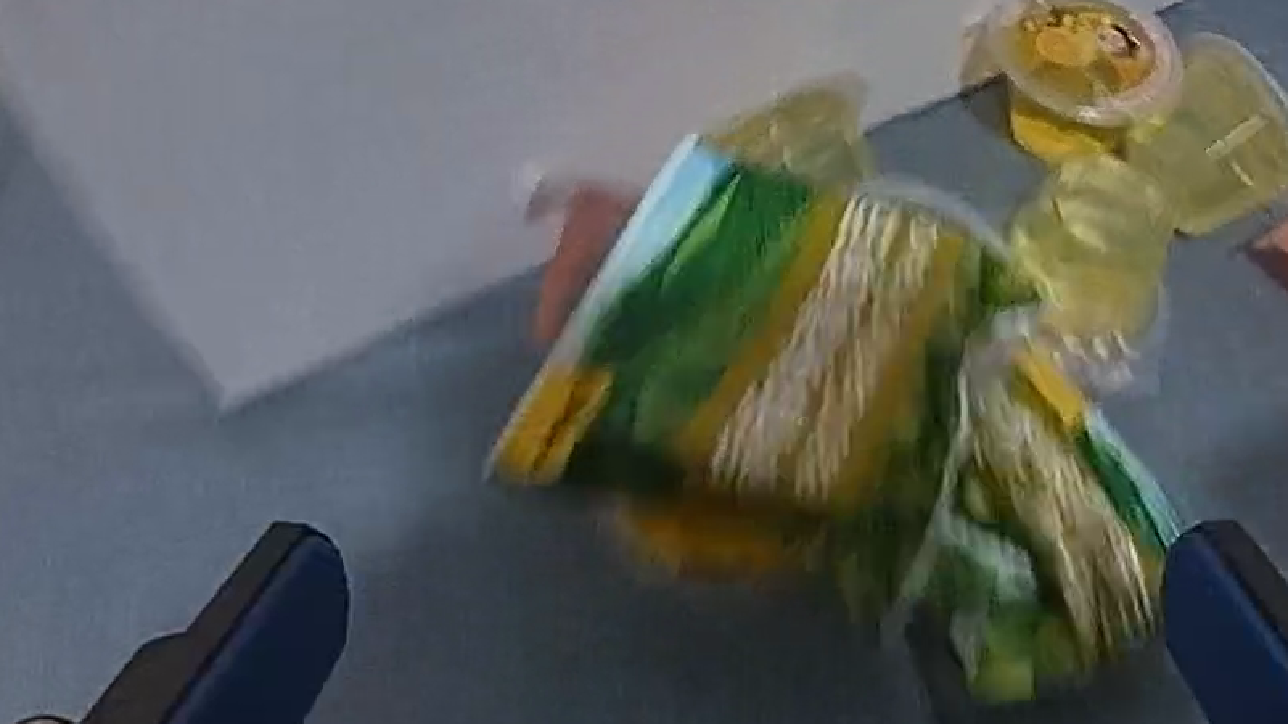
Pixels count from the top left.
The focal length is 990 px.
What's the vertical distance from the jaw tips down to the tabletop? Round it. About 5 centimetres.
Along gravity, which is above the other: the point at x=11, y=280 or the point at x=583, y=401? The point at x=583, y=401.
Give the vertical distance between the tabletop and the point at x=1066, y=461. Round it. About 3 centimetres.
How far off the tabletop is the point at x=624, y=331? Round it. About 5 centimetres.
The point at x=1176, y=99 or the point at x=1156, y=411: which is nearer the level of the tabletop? The point at x=1156, y=411.
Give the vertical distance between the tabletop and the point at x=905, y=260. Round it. About 6 centimetres.
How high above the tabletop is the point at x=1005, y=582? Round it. About 3 centimetres.
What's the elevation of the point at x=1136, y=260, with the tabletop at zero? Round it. About 2 centimetres.
